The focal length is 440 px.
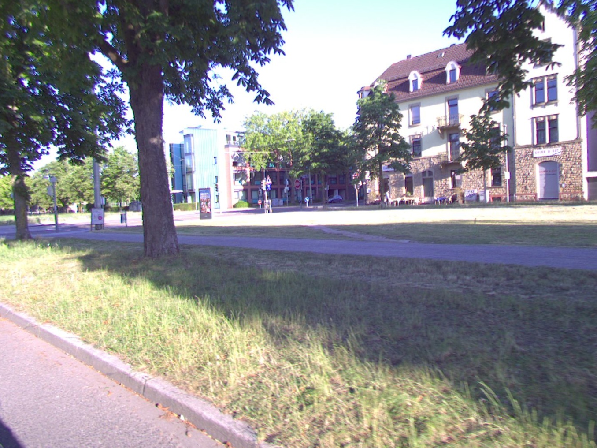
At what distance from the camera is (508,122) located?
40.0m

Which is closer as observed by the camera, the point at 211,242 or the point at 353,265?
the point at 353,265

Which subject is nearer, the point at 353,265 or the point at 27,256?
the point at 353,265

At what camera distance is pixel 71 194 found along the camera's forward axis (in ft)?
243

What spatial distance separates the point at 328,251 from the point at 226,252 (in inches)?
99.7

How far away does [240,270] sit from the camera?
7949mm

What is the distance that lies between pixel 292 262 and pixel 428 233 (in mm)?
5780

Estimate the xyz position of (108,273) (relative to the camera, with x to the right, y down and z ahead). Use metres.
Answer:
(-3.58, 0.91, 8.51)

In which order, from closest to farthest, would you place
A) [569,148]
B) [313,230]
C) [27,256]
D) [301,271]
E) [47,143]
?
1. [301,271]
2. [27,256]
3. [313,230]
4. [47,143]
5. [569,148]

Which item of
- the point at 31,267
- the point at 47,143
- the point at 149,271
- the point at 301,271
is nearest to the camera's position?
the point at 301,271

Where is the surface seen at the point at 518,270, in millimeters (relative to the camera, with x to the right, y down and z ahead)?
(3076, 635, 6016)

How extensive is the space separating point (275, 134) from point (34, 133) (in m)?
58.3

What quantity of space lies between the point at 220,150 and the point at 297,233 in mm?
62714

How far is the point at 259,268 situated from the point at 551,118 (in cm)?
3844

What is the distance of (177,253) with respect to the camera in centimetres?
990

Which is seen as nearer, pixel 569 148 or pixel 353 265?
pixel 353 265

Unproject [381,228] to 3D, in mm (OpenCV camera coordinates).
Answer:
(3006, 156, 15676)

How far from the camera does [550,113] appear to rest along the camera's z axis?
3727cm

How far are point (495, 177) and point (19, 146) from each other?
142ft

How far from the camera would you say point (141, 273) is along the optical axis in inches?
324

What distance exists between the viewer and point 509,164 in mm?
40294

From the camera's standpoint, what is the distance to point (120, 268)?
347 inches

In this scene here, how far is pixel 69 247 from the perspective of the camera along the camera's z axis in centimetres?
1587
